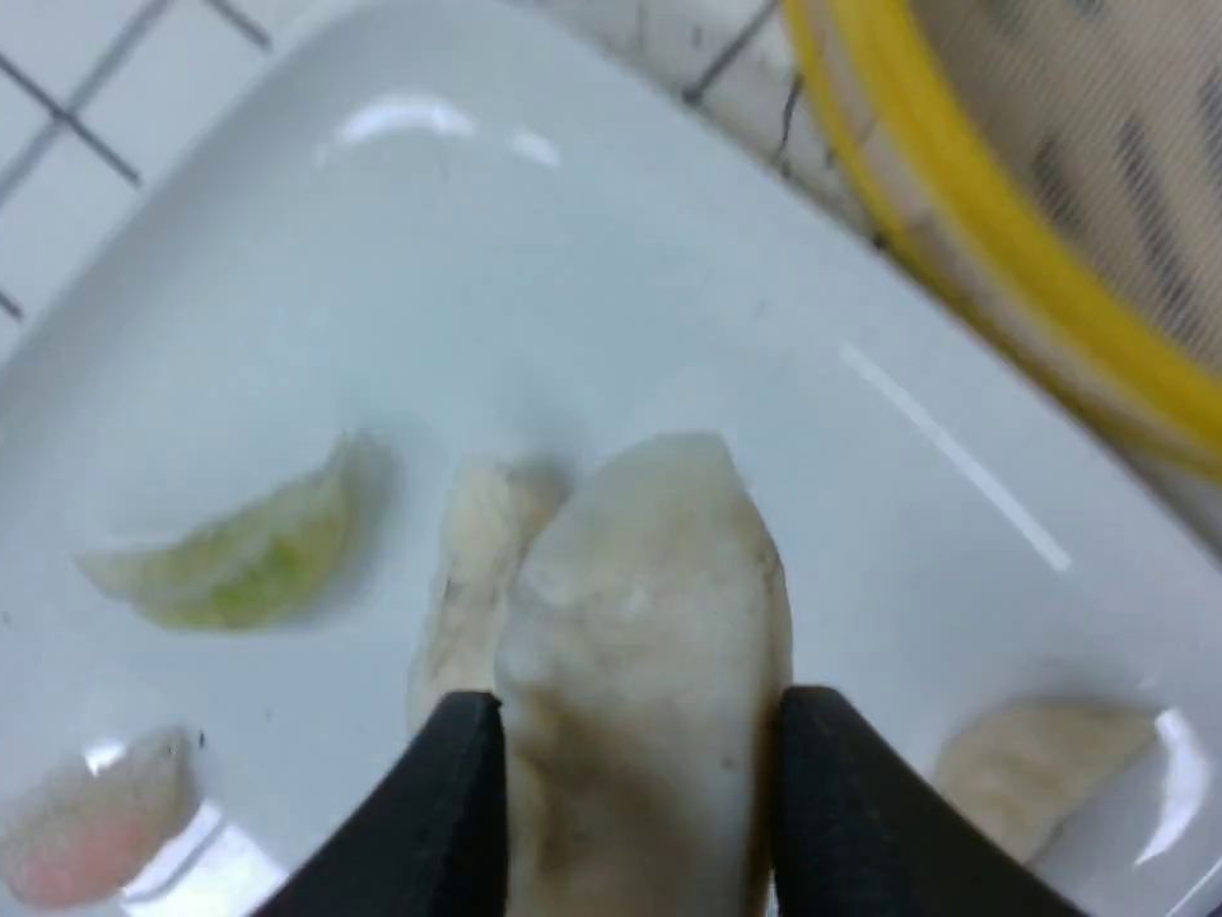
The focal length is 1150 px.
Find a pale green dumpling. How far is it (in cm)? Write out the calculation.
Position in the image: (243, 571)
Edges: (221, 518), (266, 623)
Size in the image = sqrt((266 - 221)^2 + (623 - 518)^2) = 114 px
Real size ≈ 2.1 cm
Depth = focal length * real size / size in the image = 1150 * 2.1 / 114 = 21.2 cm
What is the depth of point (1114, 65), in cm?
19.3
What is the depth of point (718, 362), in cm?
21.3
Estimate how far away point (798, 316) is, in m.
0.211
